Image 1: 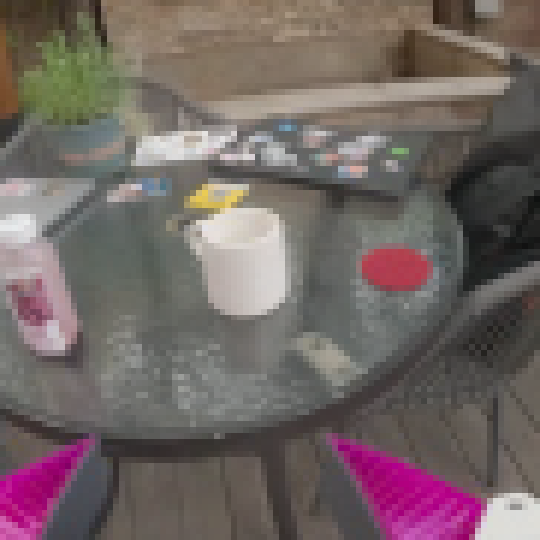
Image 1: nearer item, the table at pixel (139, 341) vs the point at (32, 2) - the table at pixel (139, 341)
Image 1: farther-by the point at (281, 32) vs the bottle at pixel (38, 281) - 303.4 centimeters
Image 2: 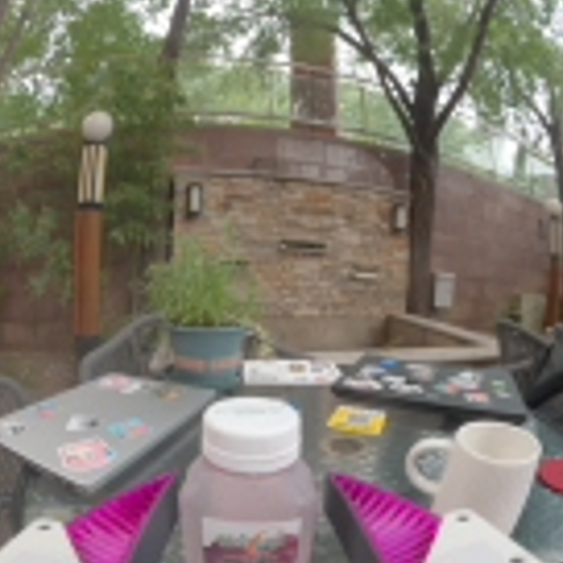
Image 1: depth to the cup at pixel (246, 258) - 54.8 centimeters
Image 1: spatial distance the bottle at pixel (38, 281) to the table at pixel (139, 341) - 12.8 centimeters
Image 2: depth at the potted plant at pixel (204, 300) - 60.9 centimeters
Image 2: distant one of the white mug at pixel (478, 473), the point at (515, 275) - the point at (515, 275)
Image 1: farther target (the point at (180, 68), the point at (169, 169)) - the point at (180, 68)
